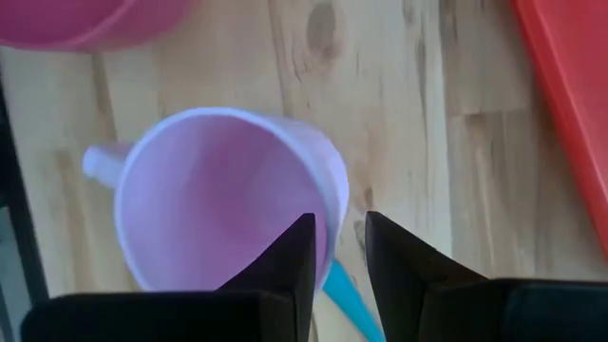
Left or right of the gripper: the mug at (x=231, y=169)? Left
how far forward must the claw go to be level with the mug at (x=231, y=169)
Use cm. About 6.2 centimetres
